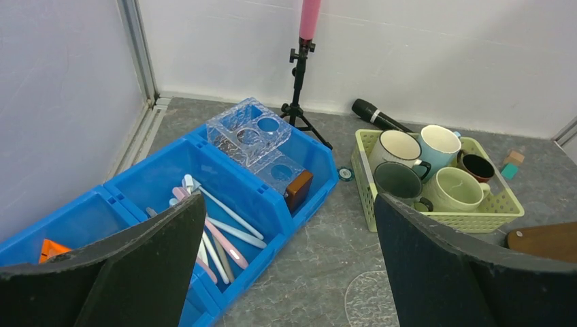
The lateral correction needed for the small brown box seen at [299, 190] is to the right.
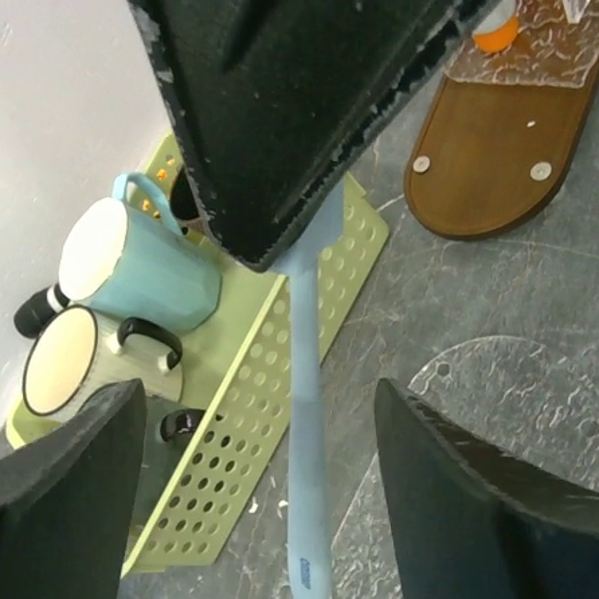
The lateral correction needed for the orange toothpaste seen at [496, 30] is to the right.
